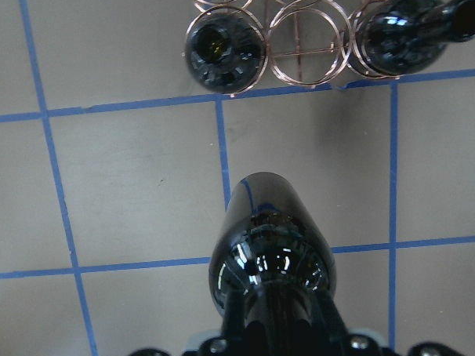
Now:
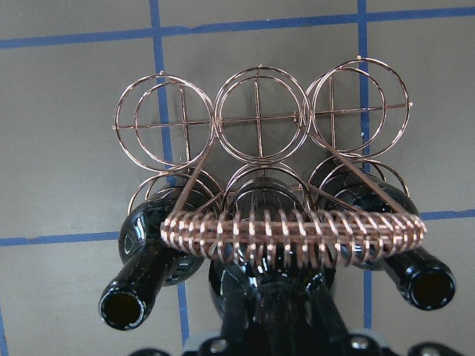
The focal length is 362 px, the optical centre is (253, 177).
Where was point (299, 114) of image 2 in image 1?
out of view
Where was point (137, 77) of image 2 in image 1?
out of view
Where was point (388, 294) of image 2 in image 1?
[412, 152]
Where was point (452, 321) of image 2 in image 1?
[472, 177]
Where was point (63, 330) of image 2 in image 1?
[118, 195]
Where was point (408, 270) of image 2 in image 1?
[444, 11]
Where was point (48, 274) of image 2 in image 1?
[102, 142]
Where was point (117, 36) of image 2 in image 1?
out of view
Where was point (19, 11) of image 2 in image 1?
out of view
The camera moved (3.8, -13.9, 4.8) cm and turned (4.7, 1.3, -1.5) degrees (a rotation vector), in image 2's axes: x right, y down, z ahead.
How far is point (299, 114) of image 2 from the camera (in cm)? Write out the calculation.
Match in image 1: out of view, so can't triangulate
Depth: about 42.8 cm
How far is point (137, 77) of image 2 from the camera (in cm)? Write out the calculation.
Match in image 1: out of view, so can't triangulate
Depth: about 42.6 cm
